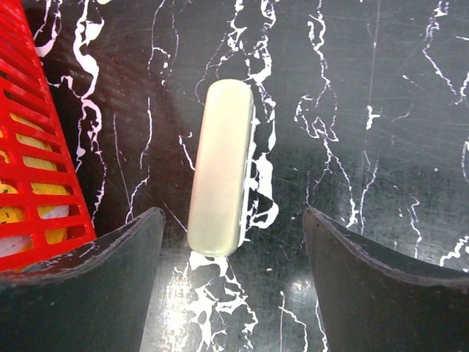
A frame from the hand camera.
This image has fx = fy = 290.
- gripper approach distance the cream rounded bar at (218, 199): 0.011 m
